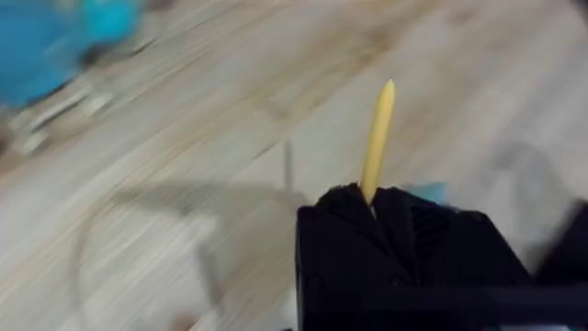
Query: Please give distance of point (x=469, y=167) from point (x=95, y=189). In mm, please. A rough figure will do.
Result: As the crow flies, point (x=469, y=167) to point (x=95, y=189) is 476 millimeters.
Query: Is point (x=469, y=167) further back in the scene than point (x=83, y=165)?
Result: Yes.
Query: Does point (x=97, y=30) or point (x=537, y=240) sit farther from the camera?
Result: In terms of distance to the camera, between point (x=97, y=30) and point (x=537, y=240) the larger belongs to point (x=537, y=240).
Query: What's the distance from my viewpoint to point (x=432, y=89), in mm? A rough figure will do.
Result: Point (x=432, y=89) appears at a camera distance of 482 millimeters.
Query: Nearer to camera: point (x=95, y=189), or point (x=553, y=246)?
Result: Comparing point (x=95, y=189) with point (x=553, y=246), the nearer to the camera is point (x=95, y=189).
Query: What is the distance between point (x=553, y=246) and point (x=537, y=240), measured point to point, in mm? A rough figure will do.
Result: From point (x=553, y=246) to point (x=537, y=240) it is 24 millimeters.
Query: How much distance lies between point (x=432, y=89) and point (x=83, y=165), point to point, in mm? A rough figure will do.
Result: As the crow flies, point (x=432, y=89) to point (x=83, y=165) is 454 millimeters.
